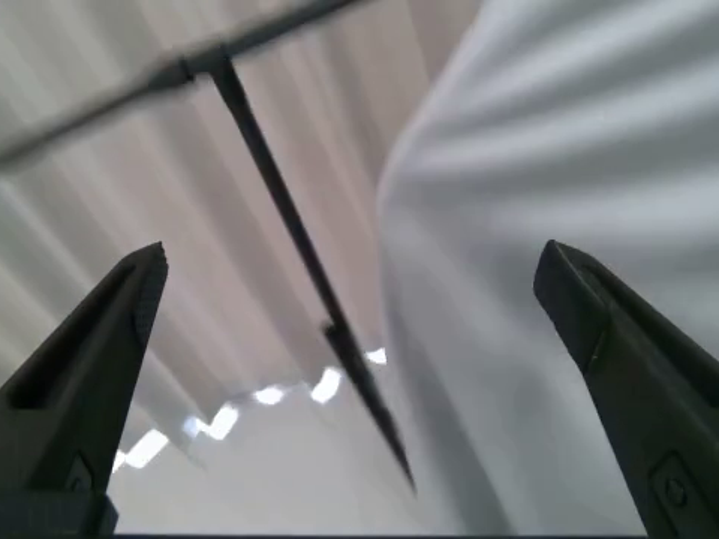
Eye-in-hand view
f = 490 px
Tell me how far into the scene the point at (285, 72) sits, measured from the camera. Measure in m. Its depth is about 1.045 metres.
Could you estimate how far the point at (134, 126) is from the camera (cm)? The point at (134, 126) sits about 102.1 centimetres away.
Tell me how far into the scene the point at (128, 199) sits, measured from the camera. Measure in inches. Maybe 43.5 inches.
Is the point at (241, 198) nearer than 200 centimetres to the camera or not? yes
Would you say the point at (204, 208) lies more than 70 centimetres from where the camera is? yes
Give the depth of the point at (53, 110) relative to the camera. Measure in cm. I'd estimate 97.0 centimetres.
